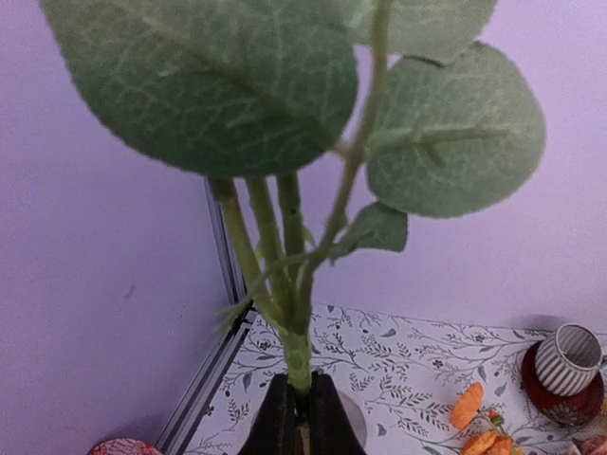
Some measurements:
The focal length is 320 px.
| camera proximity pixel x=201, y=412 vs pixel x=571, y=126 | Pixel x=571, y=126. |
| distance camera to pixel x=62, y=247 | 22.5 cm. |
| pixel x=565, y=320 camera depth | 40.8 cm. |
